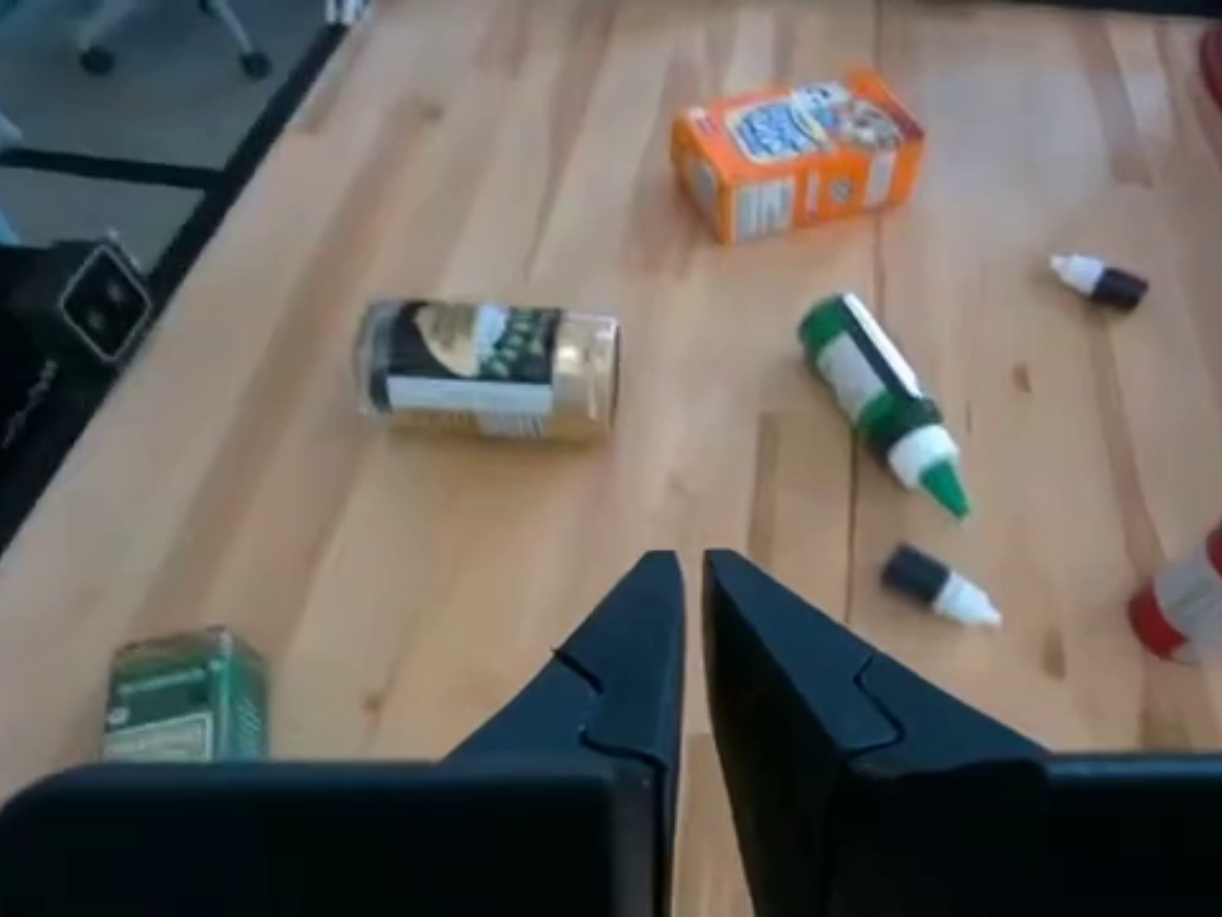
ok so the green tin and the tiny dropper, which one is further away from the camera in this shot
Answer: the tiny dropper
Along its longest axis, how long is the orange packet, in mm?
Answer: approximately 132 mm
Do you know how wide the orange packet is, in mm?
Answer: approximately 82 mm
